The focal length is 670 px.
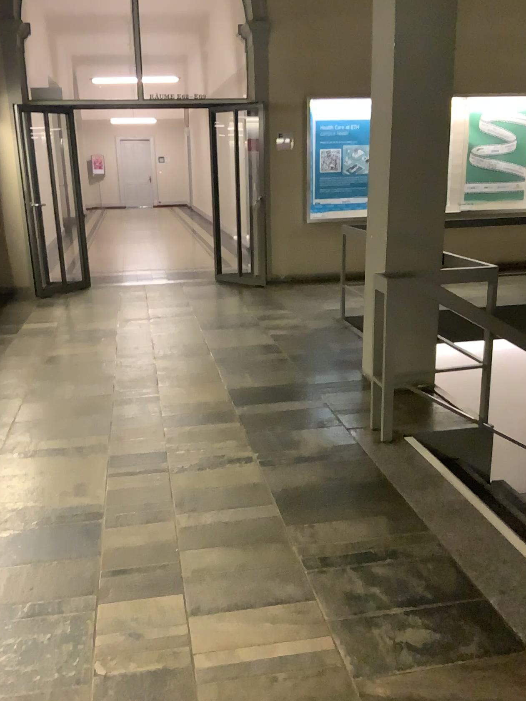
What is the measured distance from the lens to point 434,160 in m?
4.09

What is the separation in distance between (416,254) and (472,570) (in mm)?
2176

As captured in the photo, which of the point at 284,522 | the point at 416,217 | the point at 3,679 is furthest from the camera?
the point at 416,217

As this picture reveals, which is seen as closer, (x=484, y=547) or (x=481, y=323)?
(x=484, y=547)

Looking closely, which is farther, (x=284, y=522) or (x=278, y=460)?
(x=278, y=460)

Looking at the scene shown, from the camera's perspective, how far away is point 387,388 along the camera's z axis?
396cm

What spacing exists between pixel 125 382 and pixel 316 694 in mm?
3032

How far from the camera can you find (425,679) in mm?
1966

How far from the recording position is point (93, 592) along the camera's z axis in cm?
239

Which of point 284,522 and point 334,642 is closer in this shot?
point 334,642

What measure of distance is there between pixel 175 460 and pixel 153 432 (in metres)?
0.40

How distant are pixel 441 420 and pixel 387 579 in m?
1.56

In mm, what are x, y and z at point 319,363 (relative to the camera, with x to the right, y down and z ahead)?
(414, 99, 4939)

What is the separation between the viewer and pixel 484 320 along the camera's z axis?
3572mm

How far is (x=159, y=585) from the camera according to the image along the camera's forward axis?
242 cm

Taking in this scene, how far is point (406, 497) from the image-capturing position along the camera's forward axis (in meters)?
3.02

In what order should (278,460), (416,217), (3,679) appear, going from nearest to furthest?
(3,679), (278,460), (416,217)

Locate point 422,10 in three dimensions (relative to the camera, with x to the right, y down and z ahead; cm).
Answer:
(91, -194, 384)

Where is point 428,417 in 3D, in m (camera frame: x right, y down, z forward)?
(0.98, 0.40, 3.98)

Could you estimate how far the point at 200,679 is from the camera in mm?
1970

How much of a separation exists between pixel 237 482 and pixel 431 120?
2.45 m

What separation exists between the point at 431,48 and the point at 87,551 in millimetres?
3316

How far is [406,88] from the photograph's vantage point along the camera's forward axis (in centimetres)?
395
